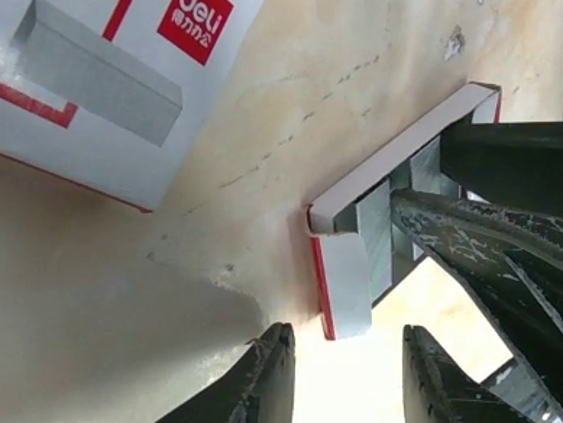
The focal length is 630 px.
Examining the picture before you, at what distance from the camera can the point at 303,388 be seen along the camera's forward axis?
17.5 cm

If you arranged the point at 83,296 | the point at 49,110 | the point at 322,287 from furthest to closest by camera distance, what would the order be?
the point at 322,287 → the point at 83,296 → the point at 49,110

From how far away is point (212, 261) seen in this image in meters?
0.129

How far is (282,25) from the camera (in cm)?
11.9

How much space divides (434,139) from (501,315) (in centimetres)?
4.8

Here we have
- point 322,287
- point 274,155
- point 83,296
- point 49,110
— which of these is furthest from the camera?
point 322,287

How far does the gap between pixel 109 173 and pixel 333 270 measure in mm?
71

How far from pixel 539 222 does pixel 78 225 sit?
0.283 feet

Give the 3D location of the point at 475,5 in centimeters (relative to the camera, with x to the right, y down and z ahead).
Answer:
(5.1, -5.4, 16.2)

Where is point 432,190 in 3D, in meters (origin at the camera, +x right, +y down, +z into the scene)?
(0.041, -0.006, 0.169)

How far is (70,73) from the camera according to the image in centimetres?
8.1

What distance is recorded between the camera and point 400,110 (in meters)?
0.156

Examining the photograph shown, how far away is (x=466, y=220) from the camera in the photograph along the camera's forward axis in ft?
0.436

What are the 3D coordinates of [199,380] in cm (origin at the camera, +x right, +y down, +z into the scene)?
(-1.8, 3.8, 14.0)

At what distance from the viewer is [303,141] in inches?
5.30

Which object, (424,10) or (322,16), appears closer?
(322,16)

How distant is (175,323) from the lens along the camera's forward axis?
0.128m

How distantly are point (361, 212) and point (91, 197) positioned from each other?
2.53 inches

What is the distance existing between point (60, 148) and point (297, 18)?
0.056 meters

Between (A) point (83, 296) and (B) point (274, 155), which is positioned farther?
(B) point (274, 155)

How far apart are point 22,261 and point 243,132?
45 mm

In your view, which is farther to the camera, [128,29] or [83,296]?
[83,296]

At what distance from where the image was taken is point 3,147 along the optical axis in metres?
0.079
